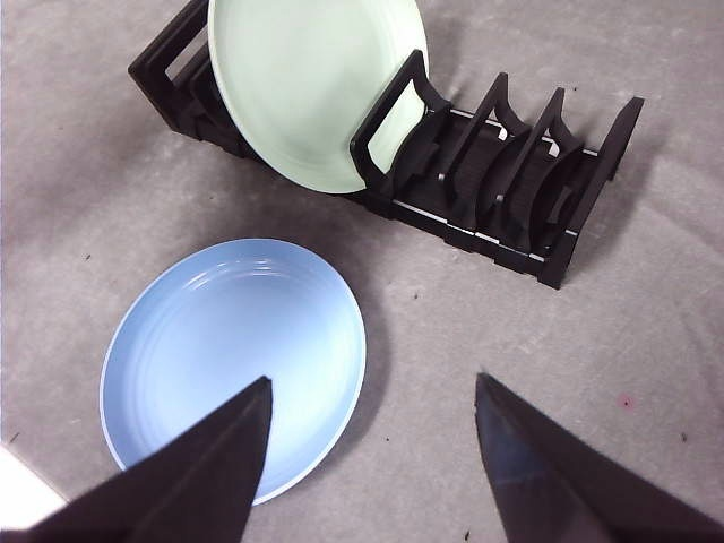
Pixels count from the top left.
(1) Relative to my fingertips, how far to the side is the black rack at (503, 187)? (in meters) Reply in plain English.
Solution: 0.086 m right to line up with the black rack.
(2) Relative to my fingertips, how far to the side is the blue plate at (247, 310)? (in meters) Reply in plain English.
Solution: 0.099 m left to line up with the blue plate.
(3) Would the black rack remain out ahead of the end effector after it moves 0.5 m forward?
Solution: No
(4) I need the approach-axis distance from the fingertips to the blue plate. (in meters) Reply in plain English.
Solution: It's 0.262 m.
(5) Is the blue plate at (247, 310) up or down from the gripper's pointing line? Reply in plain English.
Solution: For pointing at the blue plate at (247, 310), the required vertical shift in the gripper frame is down.
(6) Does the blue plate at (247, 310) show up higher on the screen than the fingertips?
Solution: Yes.
